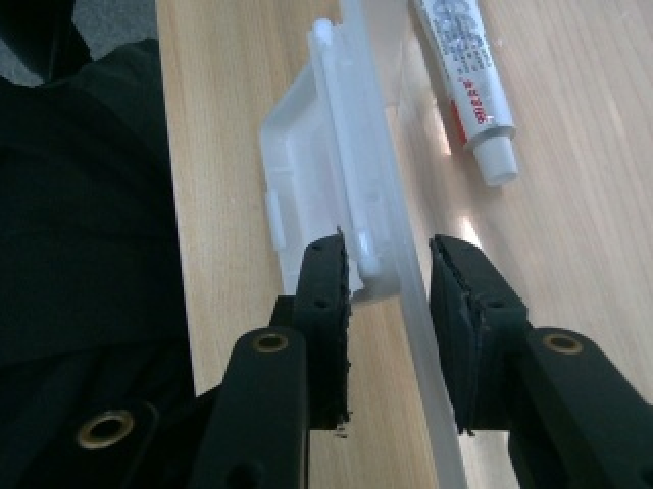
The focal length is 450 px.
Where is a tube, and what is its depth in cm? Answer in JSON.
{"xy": [492, 131], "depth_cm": 17.4}
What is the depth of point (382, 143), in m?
0.08
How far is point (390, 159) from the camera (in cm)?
8.2
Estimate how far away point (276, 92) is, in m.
0.21
